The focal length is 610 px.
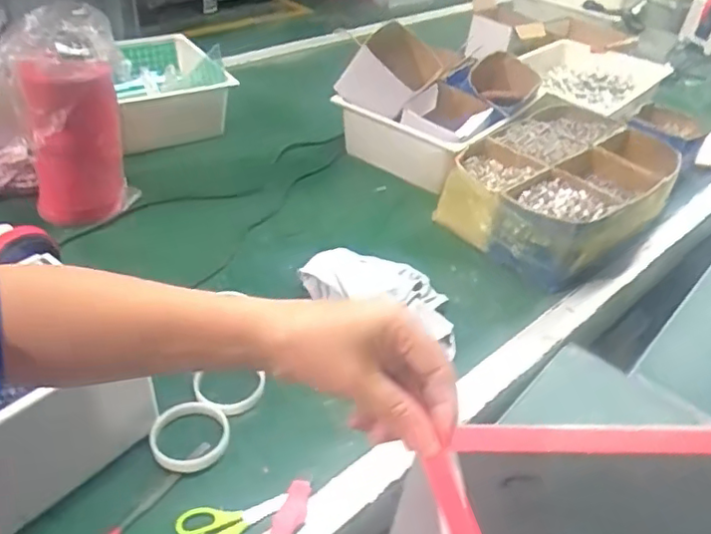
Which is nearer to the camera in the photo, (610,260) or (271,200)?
(610,260)

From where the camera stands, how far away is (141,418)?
0.655 metres

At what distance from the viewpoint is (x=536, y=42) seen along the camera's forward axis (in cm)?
165.8

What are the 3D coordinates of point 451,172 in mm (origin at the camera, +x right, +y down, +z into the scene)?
(160, -157, 1009)

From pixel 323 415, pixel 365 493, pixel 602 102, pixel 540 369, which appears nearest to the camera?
pixel 365 493

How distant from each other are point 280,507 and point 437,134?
0.717 meters

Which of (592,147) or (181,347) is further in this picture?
(592,147)

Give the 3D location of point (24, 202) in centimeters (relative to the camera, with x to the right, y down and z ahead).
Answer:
(-56.6, -11.0, 103.7)

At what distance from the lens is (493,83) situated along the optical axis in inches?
44.23

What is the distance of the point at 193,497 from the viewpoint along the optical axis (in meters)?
0.629

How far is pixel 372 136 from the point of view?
45.22 inches

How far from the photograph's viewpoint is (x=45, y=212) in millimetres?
1036

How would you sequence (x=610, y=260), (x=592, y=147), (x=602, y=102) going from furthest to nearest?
(x=602, y=102) > (x=592, y=147) > (x=610, y=260)

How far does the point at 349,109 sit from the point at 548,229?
46.2 cm

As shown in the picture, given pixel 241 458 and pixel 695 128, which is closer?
pixel 241 458

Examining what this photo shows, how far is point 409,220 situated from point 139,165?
0.492 m

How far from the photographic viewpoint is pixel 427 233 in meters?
1.069

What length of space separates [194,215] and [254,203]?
106mm

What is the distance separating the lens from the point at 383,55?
111.4 centimetres

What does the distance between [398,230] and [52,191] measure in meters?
0.591

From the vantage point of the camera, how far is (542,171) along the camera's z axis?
98.9 centimetres

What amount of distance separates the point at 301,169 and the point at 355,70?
0.207m

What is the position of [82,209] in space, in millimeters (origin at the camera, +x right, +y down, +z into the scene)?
(-458, -96, 1016)
